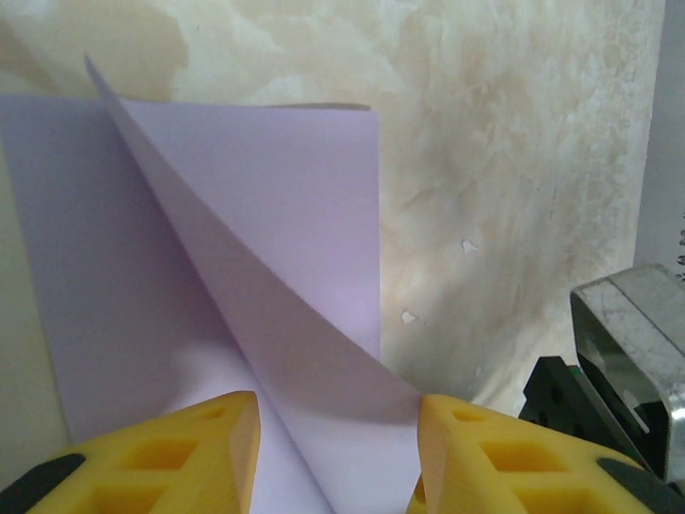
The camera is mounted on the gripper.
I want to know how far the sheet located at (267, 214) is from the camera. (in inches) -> 4.4 in.
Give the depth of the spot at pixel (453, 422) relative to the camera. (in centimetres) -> 7.6 cm.
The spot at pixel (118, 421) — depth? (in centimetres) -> 9.1 cm.
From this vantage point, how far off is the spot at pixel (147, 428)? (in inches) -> 2.9 in.
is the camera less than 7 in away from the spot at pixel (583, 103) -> No.
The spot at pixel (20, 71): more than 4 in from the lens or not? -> No.
